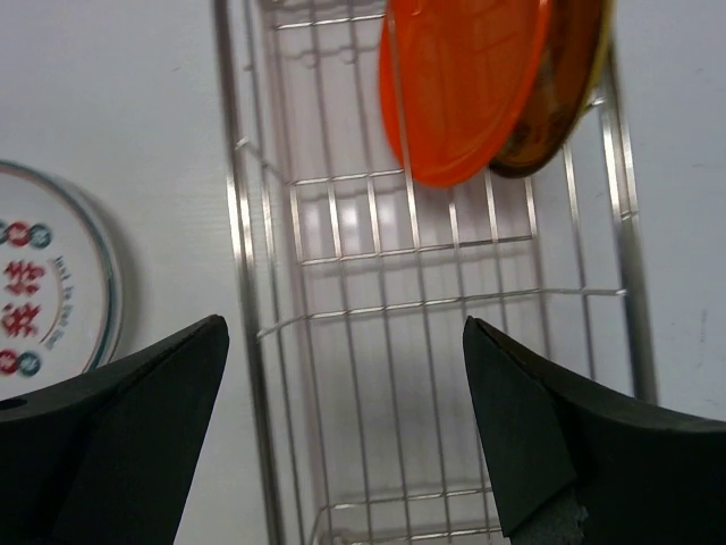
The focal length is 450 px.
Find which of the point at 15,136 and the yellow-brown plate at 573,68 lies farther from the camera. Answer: point at 15,136
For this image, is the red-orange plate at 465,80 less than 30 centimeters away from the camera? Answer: yep
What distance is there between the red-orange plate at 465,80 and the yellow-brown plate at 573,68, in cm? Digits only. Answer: 5
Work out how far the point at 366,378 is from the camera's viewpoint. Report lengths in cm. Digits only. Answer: 33
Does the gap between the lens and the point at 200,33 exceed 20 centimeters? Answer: yep
